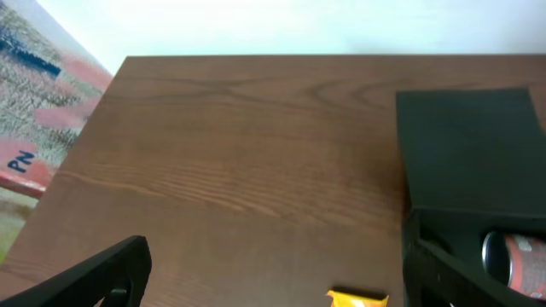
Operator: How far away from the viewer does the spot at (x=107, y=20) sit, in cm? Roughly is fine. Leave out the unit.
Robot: 67
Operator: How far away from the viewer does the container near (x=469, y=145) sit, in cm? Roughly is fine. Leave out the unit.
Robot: 40
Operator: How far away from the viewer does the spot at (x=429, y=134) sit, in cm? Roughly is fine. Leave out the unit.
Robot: 44
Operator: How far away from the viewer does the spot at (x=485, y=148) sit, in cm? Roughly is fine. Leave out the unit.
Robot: 39
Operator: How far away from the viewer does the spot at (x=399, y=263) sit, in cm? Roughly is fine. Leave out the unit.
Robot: 37
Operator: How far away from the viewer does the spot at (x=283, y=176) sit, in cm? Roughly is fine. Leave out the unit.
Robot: 47
